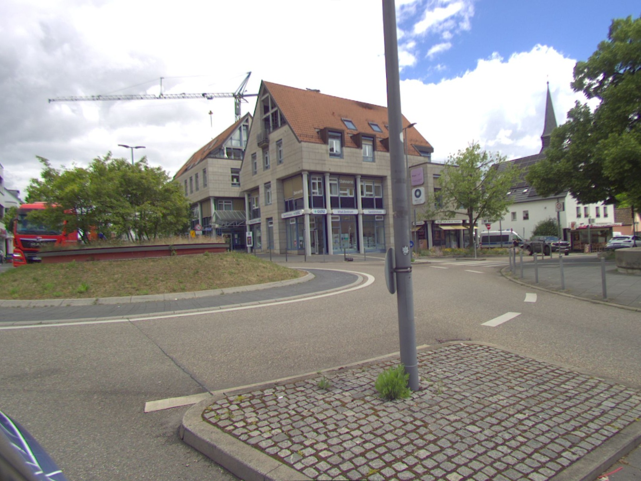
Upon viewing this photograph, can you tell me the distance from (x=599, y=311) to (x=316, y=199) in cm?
2843

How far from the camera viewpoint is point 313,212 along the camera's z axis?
112 ft

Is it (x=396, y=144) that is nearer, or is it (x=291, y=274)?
(x=396, y=144)

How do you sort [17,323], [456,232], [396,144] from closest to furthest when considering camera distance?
[396,144], [17,323], [456,232]

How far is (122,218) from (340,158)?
75.9 feet

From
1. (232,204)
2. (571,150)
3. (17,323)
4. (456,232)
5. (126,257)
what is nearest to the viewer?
(17,323)

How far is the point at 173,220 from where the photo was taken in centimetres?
1578

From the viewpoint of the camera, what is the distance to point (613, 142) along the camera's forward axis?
17293 mm

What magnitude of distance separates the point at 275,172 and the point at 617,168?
26742 millimetres

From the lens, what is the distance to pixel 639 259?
11848mm

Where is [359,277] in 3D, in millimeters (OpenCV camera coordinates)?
(1547, 1423, 15681)

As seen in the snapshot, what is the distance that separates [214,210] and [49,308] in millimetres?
39171

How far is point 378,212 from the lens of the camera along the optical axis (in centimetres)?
3818

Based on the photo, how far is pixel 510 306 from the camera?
8250 millimetres

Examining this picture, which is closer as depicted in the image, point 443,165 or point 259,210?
point 443,165

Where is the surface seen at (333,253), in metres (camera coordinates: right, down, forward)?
(1.22, 1.10, 35.60)

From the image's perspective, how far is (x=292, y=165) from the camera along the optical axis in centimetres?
3460

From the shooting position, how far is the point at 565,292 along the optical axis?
394 inches

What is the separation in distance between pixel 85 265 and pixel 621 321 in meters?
13.9

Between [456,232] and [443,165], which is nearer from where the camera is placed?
[443,165]

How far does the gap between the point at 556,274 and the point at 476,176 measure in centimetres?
2349

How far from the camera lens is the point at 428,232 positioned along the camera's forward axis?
38632 mm

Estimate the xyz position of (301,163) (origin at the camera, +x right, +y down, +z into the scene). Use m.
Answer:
(-1.60, -6.23, 33.30)
